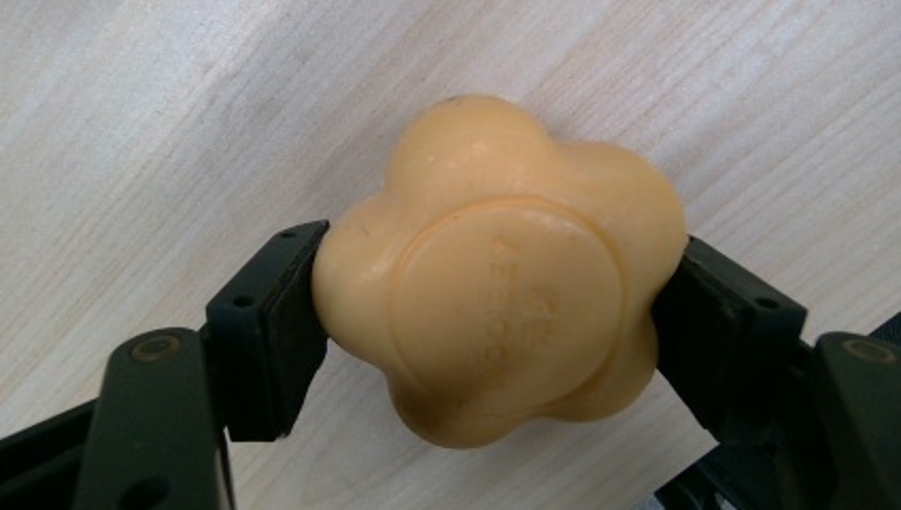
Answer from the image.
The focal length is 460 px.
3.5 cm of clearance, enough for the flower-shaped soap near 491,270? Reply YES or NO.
NO
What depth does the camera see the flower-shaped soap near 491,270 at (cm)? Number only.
7.2
